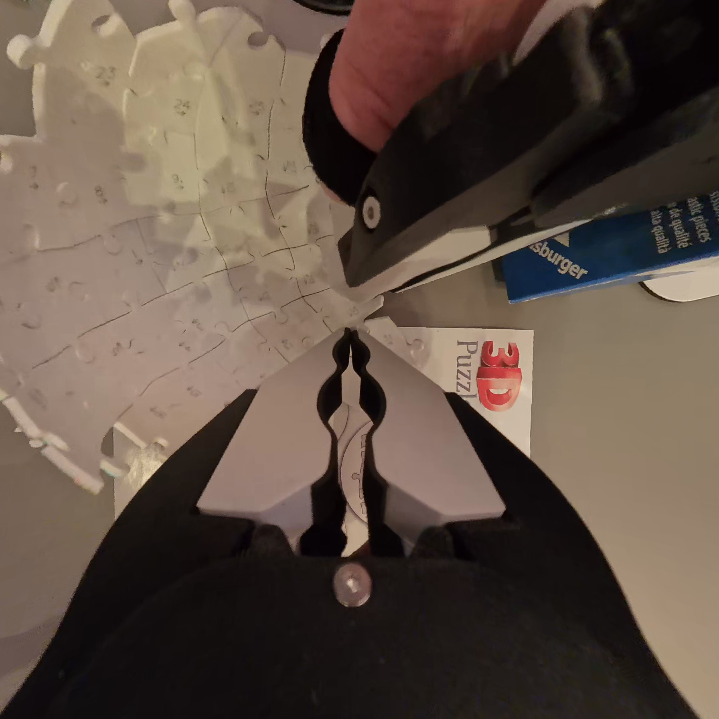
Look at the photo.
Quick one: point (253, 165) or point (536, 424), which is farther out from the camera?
Point (536, 424).

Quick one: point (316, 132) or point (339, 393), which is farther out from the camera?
Point (339, 393).

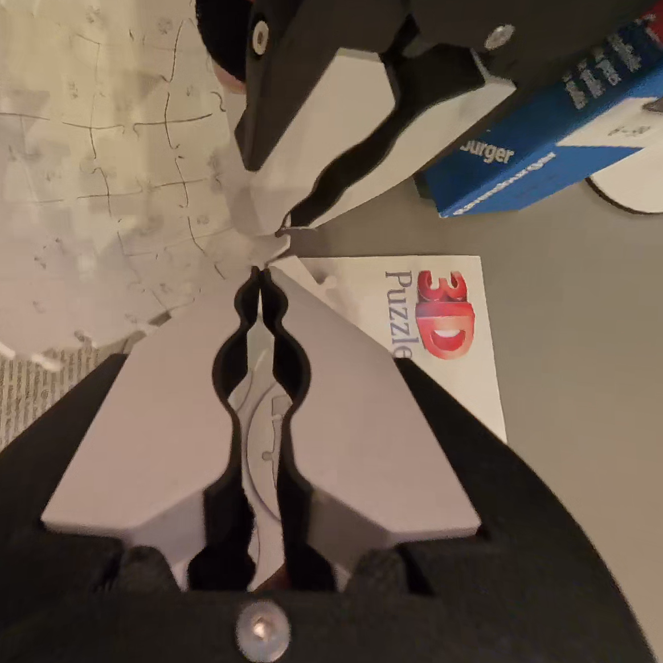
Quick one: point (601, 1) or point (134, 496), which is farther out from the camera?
Point (601, 1).

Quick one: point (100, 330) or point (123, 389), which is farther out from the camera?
Point (100, 330).

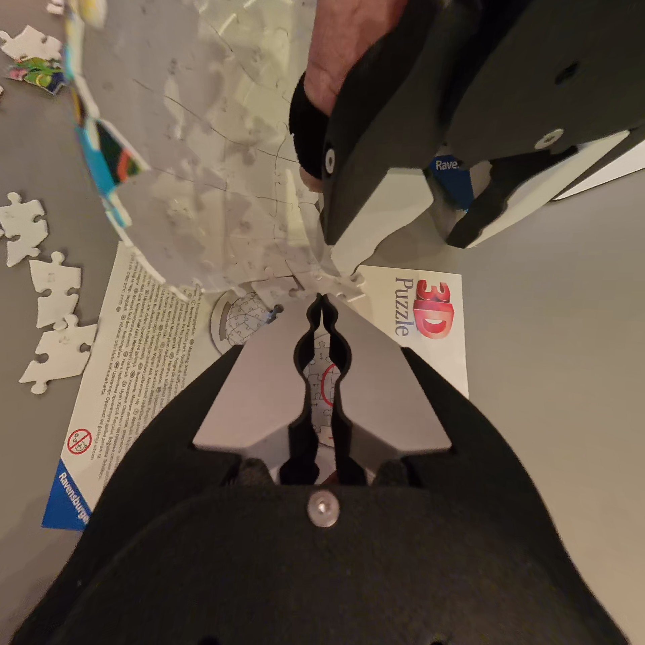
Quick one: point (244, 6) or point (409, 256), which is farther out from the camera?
Point (409, 256).

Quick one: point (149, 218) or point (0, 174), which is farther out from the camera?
Point (0, 174).

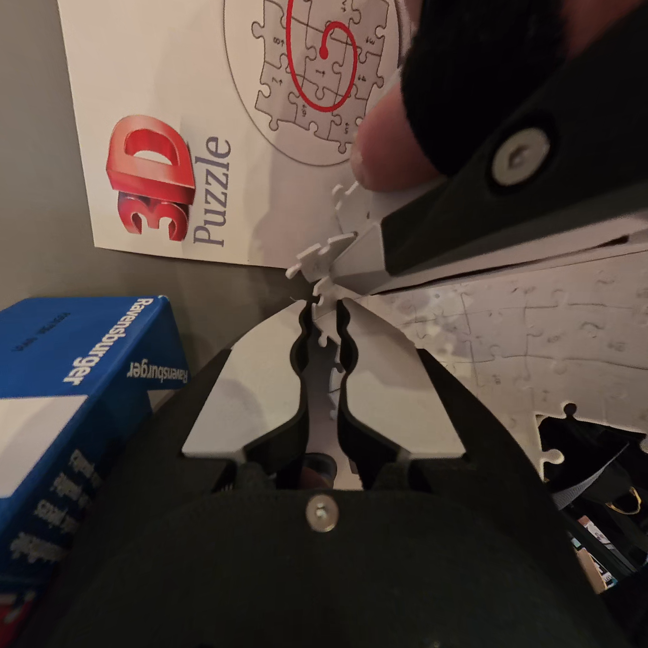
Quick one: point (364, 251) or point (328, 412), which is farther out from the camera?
Point (328, 412).

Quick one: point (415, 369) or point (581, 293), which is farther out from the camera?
Point (581, 293).

